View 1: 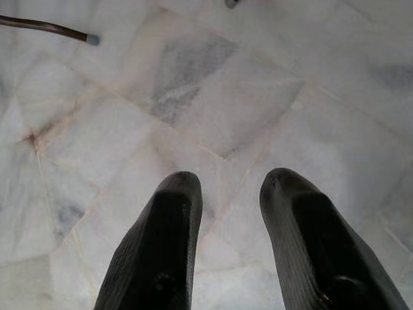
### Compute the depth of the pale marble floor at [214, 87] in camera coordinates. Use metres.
0.743 meters

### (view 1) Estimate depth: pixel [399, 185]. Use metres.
0.626 meters

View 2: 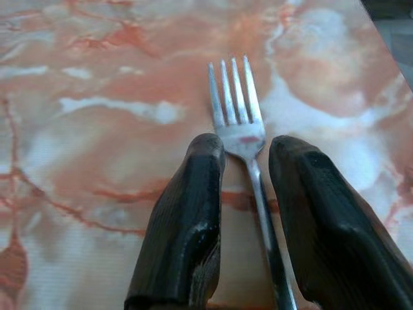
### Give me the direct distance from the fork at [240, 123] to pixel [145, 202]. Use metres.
0.059 meters

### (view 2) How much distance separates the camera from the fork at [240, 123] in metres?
0.131 meters

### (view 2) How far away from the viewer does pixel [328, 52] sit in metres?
0.159 meters

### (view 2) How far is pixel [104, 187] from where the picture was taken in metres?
0.122 meters

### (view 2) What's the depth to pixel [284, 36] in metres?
0.171 meters

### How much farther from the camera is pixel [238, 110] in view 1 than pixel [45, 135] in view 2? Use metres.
0.578 meters

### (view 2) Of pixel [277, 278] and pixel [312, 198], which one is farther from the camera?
Pixel [277, 278]

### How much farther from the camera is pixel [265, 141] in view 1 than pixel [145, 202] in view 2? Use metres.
0.583 meters

